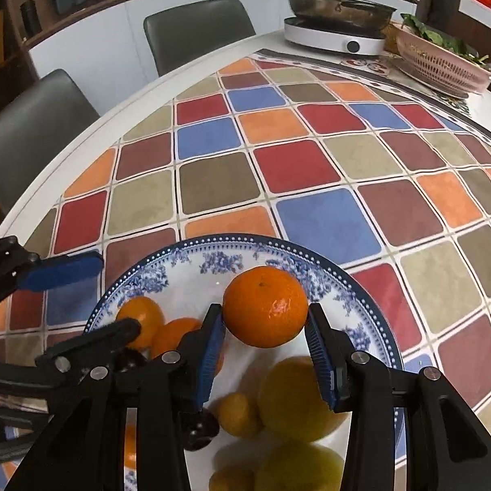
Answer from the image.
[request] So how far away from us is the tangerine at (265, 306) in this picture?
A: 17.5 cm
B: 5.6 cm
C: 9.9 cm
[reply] C: 9.9 cm
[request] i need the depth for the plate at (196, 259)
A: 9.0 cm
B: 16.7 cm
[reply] B: 16.7 cm
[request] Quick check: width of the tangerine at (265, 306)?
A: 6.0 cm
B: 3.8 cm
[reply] B: 3.8 cm
